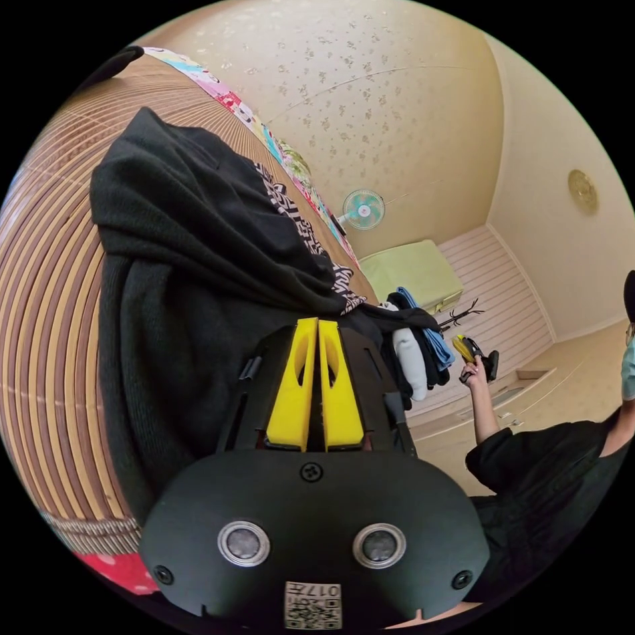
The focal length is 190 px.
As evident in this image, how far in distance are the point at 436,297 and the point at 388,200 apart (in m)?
1.432

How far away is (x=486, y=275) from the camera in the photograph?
2298mm

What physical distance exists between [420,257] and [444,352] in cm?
241.6

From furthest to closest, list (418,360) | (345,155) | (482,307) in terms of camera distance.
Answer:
(482,307), (345,155), (418,360)

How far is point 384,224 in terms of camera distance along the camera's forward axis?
7.108ft

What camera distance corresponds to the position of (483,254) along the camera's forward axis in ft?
7.656

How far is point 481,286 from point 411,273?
1328 millimetres

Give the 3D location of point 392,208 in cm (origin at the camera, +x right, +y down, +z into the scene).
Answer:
(89.7, -132.7, 196.1)

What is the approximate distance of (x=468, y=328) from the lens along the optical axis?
2.391 metres

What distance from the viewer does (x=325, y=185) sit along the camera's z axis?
5.222 feet

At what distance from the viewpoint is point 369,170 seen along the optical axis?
59.70 inches

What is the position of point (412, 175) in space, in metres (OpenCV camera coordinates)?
(1.026, -1.576, 1.580)

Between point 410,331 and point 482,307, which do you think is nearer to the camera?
point 410,331

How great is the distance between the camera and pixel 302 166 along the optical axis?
3.656 ft

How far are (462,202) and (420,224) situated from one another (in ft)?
2.591

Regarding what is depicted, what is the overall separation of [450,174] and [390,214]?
0.972 metres

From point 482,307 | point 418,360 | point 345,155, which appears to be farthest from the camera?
point 482,307

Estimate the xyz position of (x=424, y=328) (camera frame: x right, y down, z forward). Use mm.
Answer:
(375, 37, 602)

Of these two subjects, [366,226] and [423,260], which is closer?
[366,226]

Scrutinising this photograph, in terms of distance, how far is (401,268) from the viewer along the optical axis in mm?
2508

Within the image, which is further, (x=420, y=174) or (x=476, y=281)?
(x=476, y=281)

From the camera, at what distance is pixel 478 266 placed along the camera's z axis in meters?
2.383

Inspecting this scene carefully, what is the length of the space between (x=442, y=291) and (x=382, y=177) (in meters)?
1.696
